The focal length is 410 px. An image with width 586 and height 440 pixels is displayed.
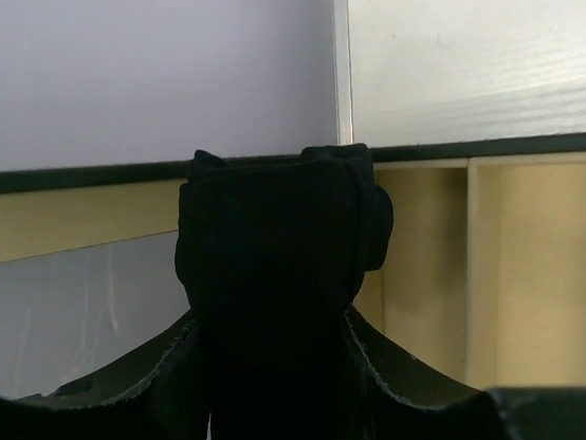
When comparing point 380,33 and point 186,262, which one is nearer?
point 186,262

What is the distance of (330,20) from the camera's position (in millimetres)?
226

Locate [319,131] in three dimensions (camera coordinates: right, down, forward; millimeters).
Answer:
(15, -49, 232)

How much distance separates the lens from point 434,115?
0.188m

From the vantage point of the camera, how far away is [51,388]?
14.8 centimetres

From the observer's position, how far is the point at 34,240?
0.127m

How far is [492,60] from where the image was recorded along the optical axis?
170 millimetres

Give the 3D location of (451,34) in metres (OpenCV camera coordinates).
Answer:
(0.069, -0.081, 0.178)

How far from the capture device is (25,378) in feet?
0.462

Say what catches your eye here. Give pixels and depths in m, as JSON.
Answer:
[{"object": "compartmented wooden box", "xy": [560, 249], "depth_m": 0.162}, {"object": "rolled black cloth underwear", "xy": [274, 237], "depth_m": 0.103}]

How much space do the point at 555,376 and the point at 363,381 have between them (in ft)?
0.471

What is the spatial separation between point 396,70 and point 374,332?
0.140 m

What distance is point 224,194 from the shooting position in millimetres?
103

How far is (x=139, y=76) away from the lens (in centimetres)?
16.7

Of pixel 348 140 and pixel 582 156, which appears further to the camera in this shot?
pixel 348 140

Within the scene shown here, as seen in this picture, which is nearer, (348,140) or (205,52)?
(205,52)

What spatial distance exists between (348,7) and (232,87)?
0.071m

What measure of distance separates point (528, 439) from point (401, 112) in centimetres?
18.5
